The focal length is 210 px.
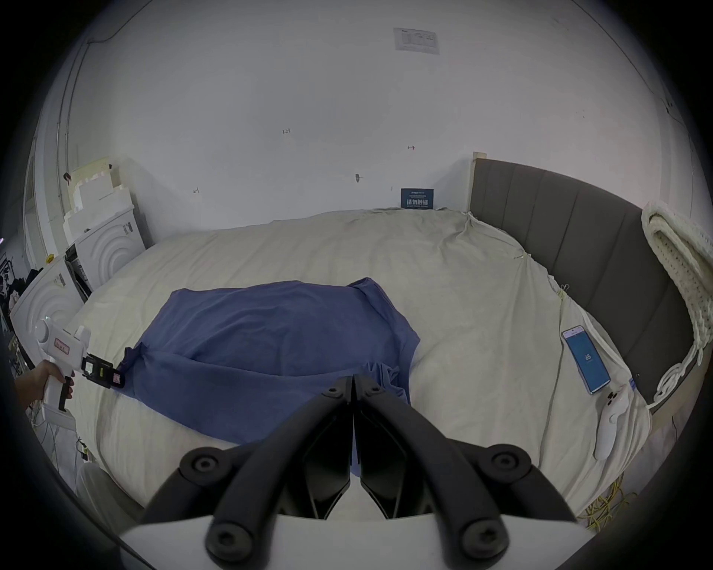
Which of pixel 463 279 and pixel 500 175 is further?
pixel 500 175

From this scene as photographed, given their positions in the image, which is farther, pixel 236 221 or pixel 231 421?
pixel 236 221

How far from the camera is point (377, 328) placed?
14.43 inches

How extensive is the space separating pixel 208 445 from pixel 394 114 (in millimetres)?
1269

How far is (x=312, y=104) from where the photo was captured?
2.476 ft

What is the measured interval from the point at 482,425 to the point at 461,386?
0.226 ft

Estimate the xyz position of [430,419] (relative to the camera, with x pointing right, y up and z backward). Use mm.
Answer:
(98, -179, -234)

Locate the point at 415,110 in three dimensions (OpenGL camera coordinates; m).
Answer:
(0.285, 0.850, -0.768)

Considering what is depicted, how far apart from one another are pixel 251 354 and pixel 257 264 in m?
0.35

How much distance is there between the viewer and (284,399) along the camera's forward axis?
0.829 ft

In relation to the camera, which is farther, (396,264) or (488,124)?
(488,124)

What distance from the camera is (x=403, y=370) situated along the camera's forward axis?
28.8 cm

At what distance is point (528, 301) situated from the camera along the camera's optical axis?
37.6 centimetres

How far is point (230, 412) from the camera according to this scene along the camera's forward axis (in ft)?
0.74

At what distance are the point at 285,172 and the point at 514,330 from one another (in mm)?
1135

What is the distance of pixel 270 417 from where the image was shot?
229 mm

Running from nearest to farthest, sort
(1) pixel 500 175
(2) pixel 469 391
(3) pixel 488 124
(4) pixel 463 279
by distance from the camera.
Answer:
(2) pixel 469 391
(4) pixel 463 279
(1) pixel 500 175
(3) pixel 488 124

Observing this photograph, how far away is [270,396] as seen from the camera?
255mm

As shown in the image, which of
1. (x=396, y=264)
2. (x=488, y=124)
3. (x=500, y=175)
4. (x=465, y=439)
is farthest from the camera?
(x=488, y=124)

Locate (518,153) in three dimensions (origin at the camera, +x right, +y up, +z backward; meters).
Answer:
(0.923, 0.759, -0.815)

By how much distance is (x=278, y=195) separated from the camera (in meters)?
1.01

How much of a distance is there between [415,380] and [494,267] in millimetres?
405

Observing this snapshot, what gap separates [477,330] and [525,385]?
13.7 centimetres
